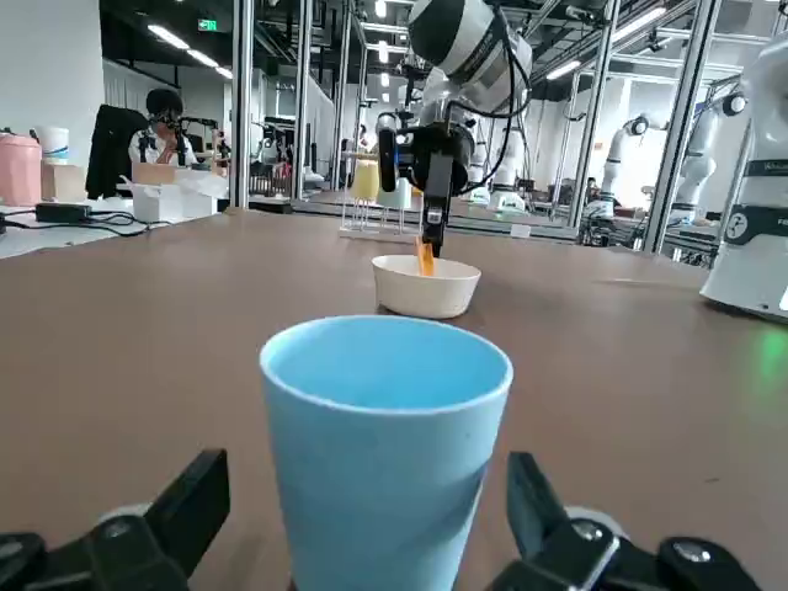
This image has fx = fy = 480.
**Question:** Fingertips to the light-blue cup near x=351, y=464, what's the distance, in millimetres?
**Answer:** 34 mm.

